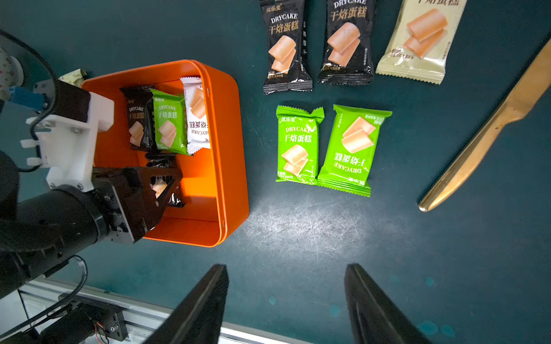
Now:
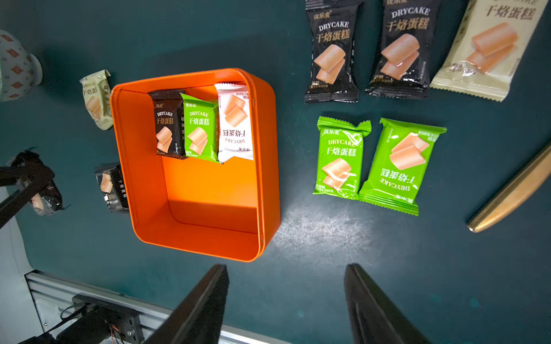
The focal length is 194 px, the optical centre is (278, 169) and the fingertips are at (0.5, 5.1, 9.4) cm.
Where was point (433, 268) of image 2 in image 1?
[390, 249]
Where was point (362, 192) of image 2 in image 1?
[320, 177]
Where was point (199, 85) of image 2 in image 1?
[167, 80]
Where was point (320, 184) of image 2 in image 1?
[281, 170]
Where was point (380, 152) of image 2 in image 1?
[333, 137]
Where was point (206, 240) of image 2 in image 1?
[174, 229]
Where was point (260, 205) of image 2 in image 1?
[219, 192]
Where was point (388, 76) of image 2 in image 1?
[335, 63]
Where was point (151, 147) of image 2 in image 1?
[125, 142]
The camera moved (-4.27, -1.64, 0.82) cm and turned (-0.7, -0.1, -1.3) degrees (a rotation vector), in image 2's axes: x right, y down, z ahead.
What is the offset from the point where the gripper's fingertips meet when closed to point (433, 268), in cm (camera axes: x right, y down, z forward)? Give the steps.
In image 1: (390, 249)
Lens distortion: small
Corrected for the turn = (390, 249) rotated by (0.7, 0.1, 1.3) degrees = (388, 249)
Parallax in x = 388 - 433 = -45 px
Pixels from centre = 388 - 278 = 110 px
Depth = (focal length * move right - pixels from centre * move ahead) / parallax = (194 * (-4.27) - 110 * 0.82) / (-45) = (-828.38 - 90.2) / (-45) = -918.58 / (-45) = 20.4 cm
Right of the camera: about 16.4 cm
Down from the camera: about 9.8 cm
Offset = (right, down, depth) - fingertips = (16.4, 9.8, 20.4) - (0.5, 5.1, 9.4) = (15.9, 4.7, 11.0) cm
Is that point where the fingertips would close? no
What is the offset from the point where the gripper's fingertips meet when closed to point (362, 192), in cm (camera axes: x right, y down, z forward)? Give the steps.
In image 1: (320, 177)
Lens distortion: small
Corrected for the turn = (320, 177) rotated by (0.7, 0.1, 1.3) degrees = (320, 176)
Parallax in x = 320 - 362 = -42 px
Pixels from centre = 320 - 278 = 42 px
Depth = (focal length * move right - pixels from centre * move ahead) / parallax = (194 * (-4.27) - 42 * 0.82) / (-42) = (-828.38 - 34.44) / (-42) = -862.82 / (-42) = 20.5 cm
Right of the camera = (x - centre x) * depth / focal length = (362 - 278) * 20.5 / 194 = 8.9 cm
Down from the camera = (y - centre y) * depth / focal length = (192 - 169) * 20.5 / 194 = 2.4 cm
Offset = (right, down, depth) - fingertips = (8.9, 2.4, 20.5) - (0.5, 5.1, 9.4) = (8.4, -2.7, 11.1) cm
Is that point where the fingertips would close? no
